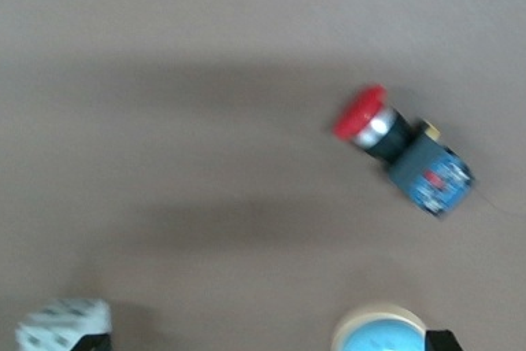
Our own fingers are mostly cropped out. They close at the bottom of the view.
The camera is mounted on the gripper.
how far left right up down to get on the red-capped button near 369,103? 4.8 cm right and 6.9 cm up, then it's aligned.
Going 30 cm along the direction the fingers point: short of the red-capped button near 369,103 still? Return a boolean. False
